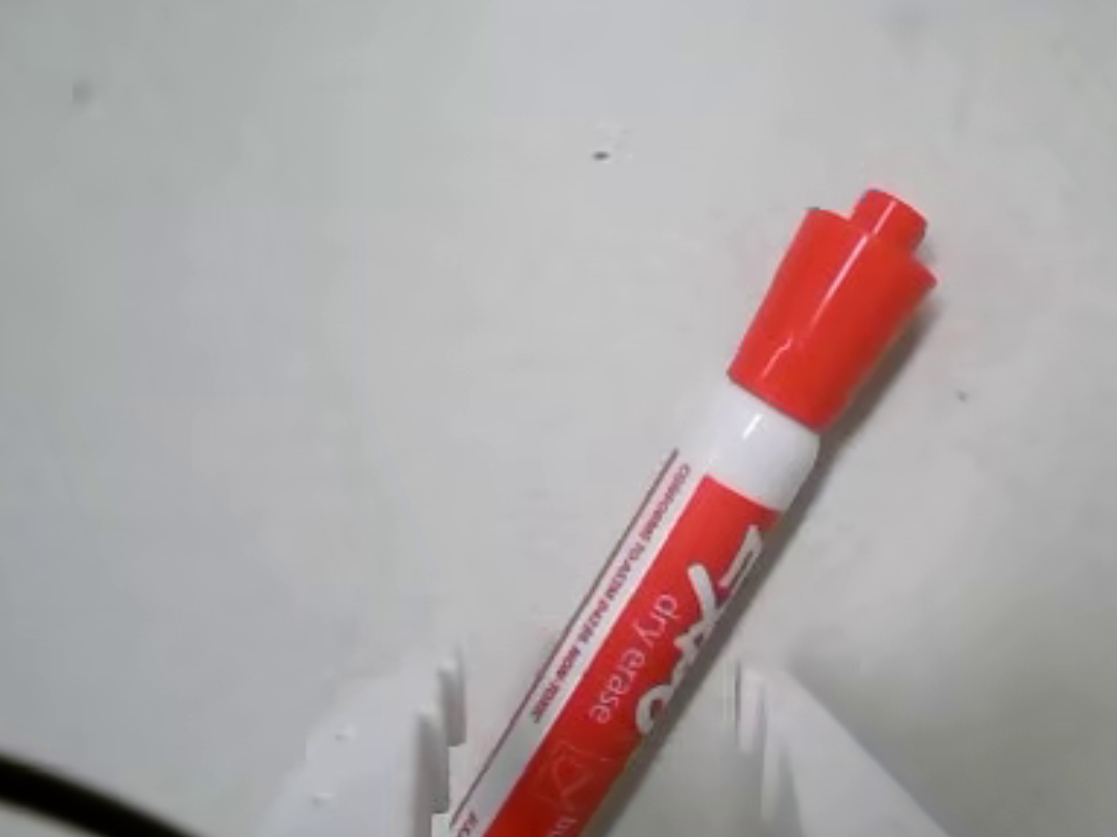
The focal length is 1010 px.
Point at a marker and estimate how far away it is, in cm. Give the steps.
Pixel: (850, 281)
Endpoints: (614, 548), (720, 614)
Size in pixels = √((720 − 614)² + (614 − 548)²) = 125 px
Actual size ≈ 1.6 cm
Depth = focal length × actual size / size in pixels = 1010 × 1.6 / 125 = 12.9 cm
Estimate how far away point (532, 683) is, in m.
0.15
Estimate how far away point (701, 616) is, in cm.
13.1
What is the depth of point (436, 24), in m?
0.13
